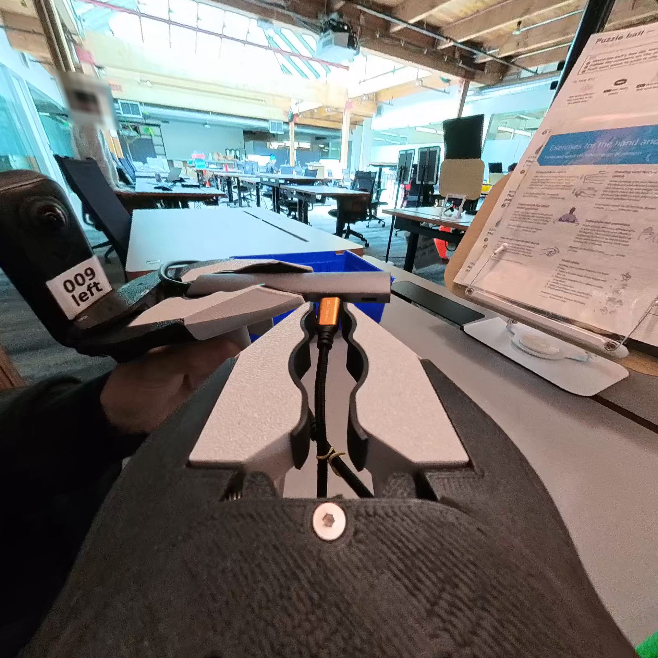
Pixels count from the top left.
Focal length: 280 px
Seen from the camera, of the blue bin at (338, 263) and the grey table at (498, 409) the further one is the blue bin.
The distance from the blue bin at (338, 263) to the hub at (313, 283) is 551 millimetres.
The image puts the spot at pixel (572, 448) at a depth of 330 millimetres.
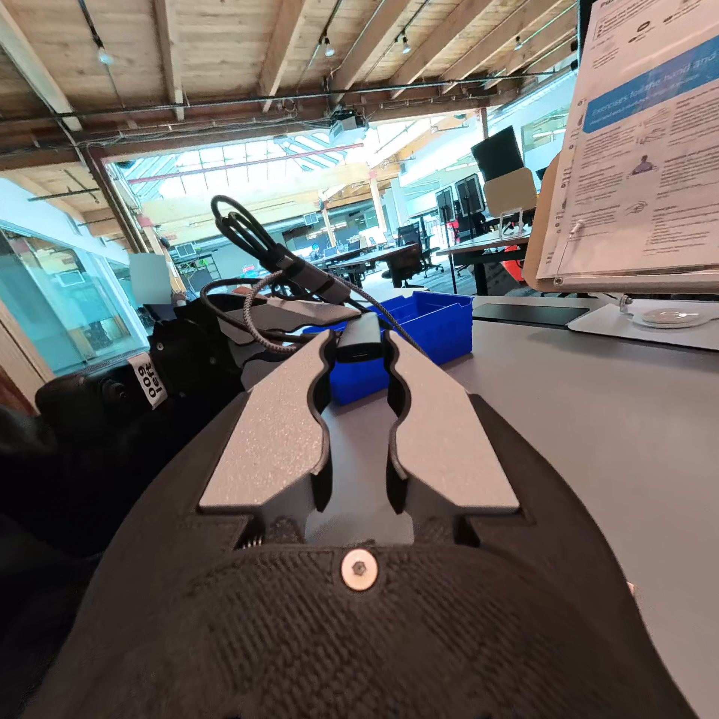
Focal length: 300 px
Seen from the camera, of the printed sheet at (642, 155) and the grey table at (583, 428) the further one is the printed sheet.
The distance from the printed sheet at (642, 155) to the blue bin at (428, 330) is 358 millimetres.
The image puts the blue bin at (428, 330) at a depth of 516 millimetres.
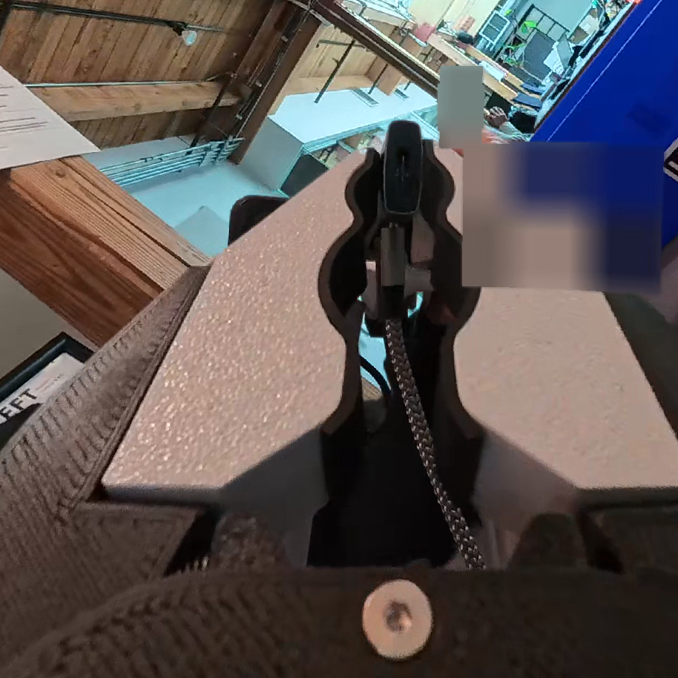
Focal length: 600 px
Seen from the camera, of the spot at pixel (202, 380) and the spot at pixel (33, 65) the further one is the spot at pixel (33, 65).
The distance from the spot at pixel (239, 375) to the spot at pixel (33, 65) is 4446 millimetres.
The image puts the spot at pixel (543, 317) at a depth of 84 millimetres.
